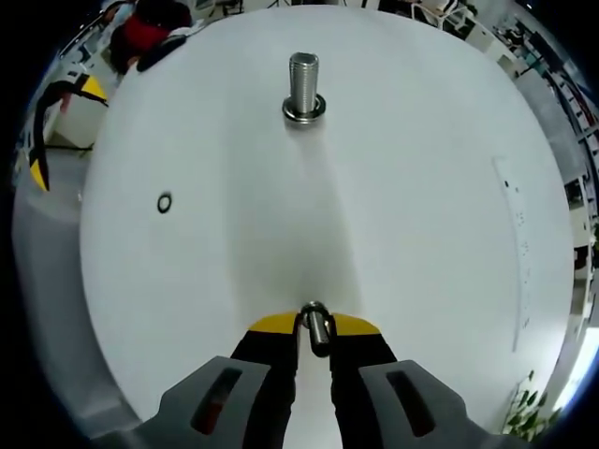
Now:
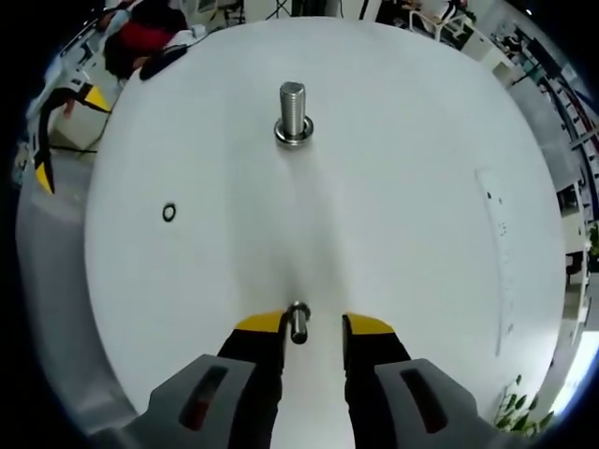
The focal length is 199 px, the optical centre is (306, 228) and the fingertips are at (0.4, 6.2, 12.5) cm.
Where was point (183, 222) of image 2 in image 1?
[180, 213]
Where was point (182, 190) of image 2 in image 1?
[180, 178]
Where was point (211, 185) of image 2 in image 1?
[211, 171]
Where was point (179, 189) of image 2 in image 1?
[177, 177]
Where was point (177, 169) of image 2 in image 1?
[176, 157]
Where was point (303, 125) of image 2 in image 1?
[315, 103]
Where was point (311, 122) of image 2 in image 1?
[323, 100]
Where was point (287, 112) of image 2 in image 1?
[298, 86]
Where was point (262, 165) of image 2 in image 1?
[268, 147]
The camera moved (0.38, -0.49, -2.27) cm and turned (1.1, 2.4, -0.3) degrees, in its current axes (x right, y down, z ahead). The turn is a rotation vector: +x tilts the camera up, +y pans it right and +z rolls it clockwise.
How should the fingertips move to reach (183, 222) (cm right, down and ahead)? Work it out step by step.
In image 1: (180, 213)
Lens distortion: noticeable, but triangulation still works here
Without the rotation = (180, 213) rotated by (-1.1, -2.4, 0.3) degrees = (168, 216)
Parallax in x = 168 - 183 = -15 px
Pixels from centre = 168 - 306 = -138 px
Depth = (focal length · move right - pixels from centre · move ahead) / parallax = (199 · 0.38 - (-138) · (-2.27)) / (-15) = (75.62 - 313.26) / (-15) = -237.64 / (-15) = 15.8 cm
Right of the camera ≈ -11.3 cm
Down from the camera ≈ -0.6 cm
Offset = (right, down, depth) - fingertips = (-11.3, -0.6, 15.8) - (0.4, 6.2, 12.5) = (-11.7, -6.8, 3.3) cm
Between the fingers? no
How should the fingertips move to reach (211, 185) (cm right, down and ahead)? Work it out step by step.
In image 1: (211, 171)
Lens distortion: too large to triangulate
Depth ≈ 17.1 cm
Right of the camera ≈ -9.0 cm
Down from the camera ≈ -4.1 cm
Offset = (right, down, depth) - fingertips = (-9.0, -4.1, 17.1) - (0.4, 6.2, 12.5) = (-9.4, -10.3, 4.6) cm
Between the fingers? no
